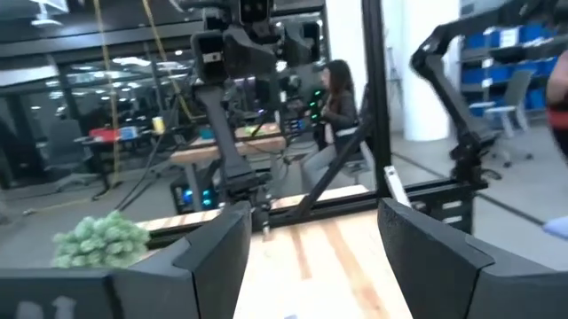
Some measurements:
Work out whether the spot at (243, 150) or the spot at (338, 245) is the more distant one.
the spot at (243, 150)
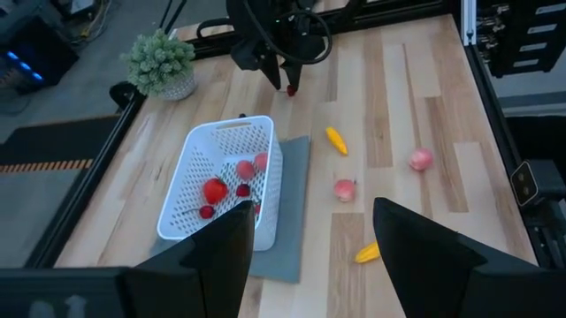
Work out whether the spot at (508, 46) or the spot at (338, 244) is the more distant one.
the spot at (508, 46)
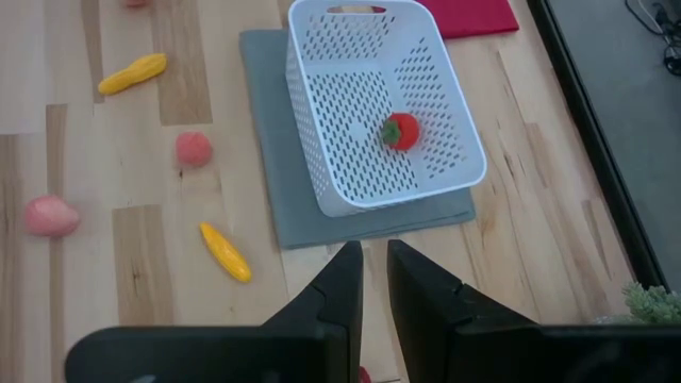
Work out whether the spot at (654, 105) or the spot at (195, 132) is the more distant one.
the spot at (654, 105)
